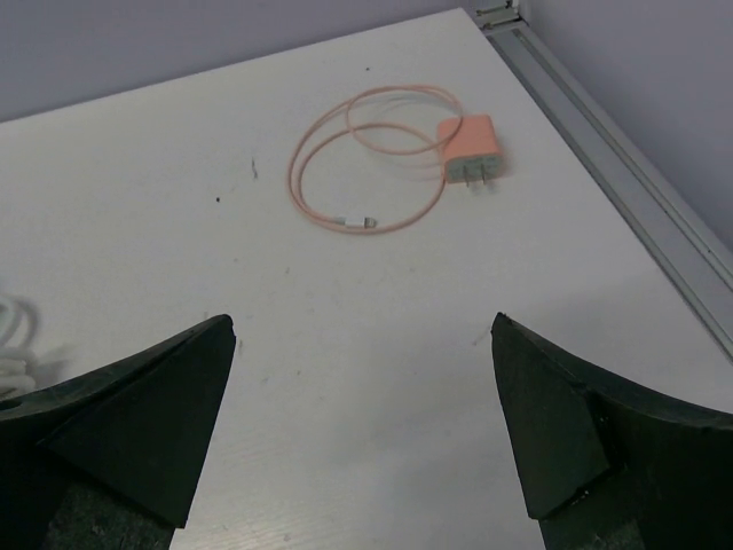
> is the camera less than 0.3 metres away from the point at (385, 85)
nope
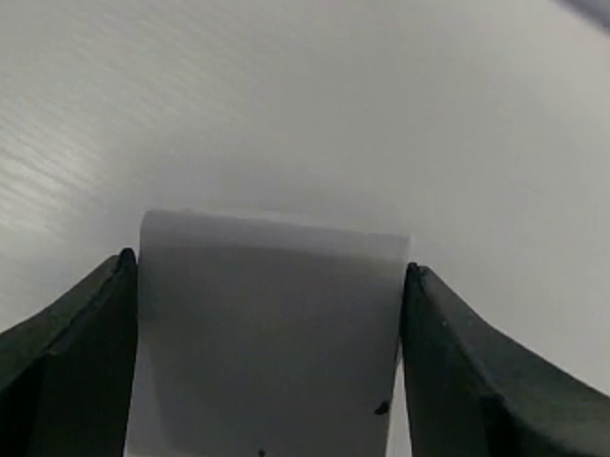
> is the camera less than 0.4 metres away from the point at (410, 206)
yep
